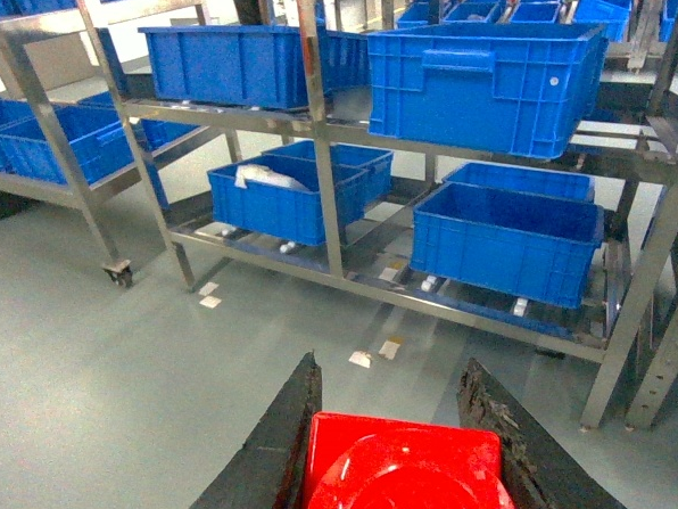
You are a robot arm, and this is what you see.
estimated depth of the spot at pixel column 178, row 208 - 153 cm
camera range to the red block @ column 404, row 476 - 7 cm
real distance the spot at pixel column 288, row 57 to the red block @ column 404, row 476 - 107 cm
